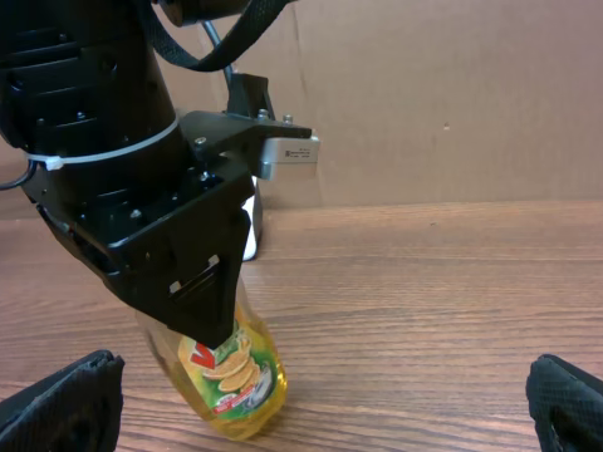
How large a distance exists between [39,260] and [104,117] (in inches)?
23.35

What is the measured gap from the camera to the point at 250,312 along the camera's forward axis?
272 millimetres

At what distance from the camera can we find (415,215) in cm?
57.9

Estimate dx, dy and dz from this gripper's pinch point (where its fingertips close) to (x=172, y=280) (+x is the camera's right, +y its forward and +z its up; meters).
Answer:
(-0.061, 0.081, 0.012)

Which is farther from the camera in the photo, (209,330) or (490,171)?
(490,171)

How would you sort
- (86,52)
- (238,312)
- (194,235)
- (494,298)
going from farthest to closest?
(494,298) > (238,312) > (194,235) > (86,52)

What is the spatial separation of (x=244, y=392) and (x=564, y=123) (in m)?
0.515

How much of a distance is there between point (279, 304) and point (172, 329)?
246mm

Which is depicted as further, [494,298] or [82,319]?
[82,319]

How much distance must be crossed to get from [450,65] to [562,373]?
1.701ft

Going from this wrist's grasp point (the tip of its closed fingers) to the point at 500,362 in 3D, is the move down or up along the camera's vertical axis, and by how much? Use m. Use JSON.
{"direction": "down", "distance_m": 0.075}

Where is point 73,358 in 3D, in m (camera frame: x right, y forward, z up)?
(-0.222, 0.416, -0.130)

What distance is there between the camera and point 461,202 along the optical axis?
23.20 inches

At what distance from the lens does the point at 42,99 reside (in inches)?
5.65

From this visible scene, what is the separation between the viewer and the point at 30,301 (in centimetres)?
53.3

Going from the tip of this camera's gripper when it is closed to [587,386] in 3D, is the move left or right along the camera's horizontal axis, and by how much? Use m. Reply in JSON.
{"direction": "right", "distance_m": 0.045}

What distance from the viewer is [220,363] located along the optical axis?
0.237 metres

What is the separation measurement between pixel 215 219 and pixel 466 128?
47.2cm

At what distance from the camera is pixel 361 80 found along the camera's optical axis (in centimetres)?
55.6

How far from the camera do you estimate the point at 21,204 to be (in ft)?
2.743

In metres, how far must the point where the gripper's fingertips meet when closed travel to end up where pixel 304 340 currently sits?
0.295

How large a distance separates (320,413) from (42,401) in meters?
0.263

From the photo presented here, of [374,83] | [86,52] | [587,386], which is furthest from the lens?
[374,83]

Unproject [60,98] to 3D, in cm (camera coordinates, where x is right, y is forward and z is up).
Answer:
(-8.1, 14.4, 4.3)

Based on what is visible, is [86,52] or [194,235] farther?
[194,235]

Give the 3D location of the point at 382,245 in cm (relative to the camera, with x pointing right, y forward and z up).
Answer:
(10.4, 51.5, -2.5)

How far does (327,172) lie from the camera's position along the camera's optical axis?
24.80 inches
